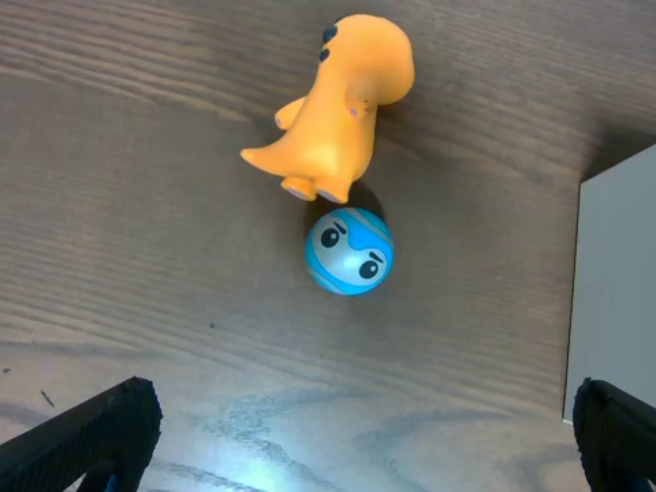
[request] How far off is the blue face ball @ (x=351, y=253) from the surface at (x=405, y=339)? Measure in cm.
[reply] 9.2 centimetres
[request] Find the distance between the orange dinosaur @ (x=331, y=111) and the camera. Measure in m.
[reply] 0.285 metres
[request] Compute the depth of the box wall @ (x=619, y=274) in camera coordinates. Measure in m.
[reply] 0.279 metres
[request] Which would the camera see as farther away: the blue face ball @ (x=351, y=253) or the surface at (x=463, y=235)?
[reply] the surface at (x=463, y=235)
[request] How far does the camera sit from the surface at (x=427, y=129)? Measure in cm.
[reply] 34.9 centimetres
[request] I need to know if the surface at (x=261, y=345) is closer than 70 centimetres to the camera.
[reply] yes
